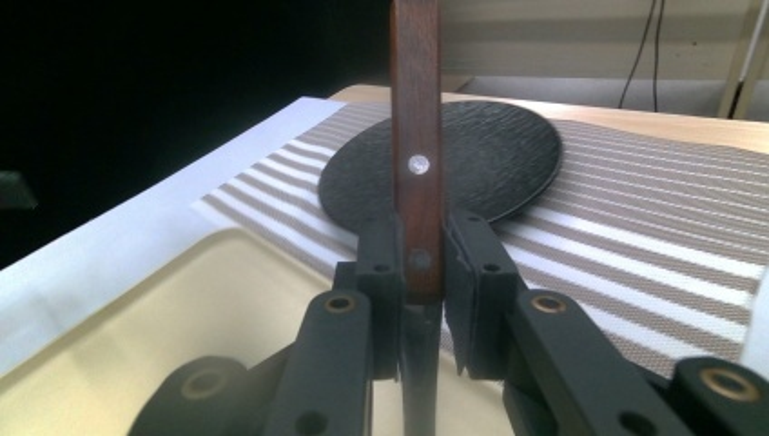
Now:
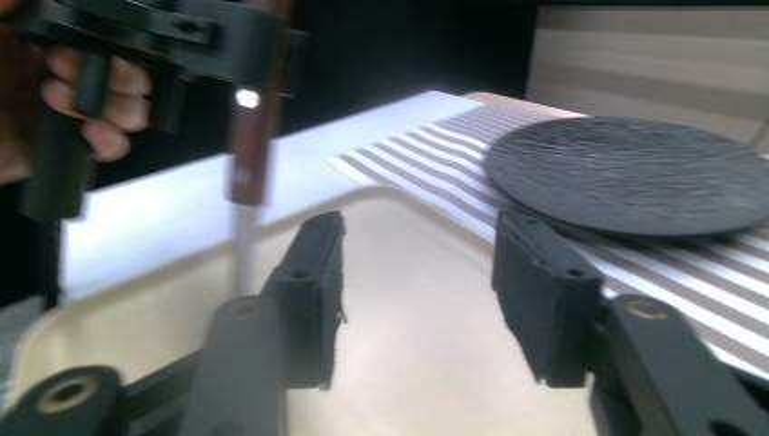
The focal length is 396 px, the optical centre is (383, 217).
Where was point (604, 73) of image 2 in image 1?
[498, 23]
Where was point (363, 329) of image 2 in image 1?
hidden
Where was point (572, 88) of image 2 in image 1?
[473, 43]
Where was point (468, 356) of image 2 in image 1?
hidden
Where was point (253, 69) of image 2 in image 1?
moved
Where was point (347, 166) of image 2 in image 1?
[208, 208]
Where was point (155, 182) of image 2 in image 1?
[20, 270]
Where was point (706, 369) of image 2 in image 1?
on the gripper
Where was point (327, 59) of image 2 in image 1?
[204, 81]
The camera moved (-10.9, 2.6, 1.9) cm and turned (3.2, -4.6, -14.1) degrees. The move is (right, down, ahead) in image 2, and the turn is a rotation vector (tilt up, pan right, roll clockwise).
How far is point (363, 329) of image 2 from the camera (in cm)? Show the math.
In image 1: hidden, so can't triangulate
Depth: about 22.1 cm
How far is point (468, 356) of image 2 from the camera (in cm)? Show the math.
In image 1: hidden, so can't triangulate
Depth: about 19.9 cm
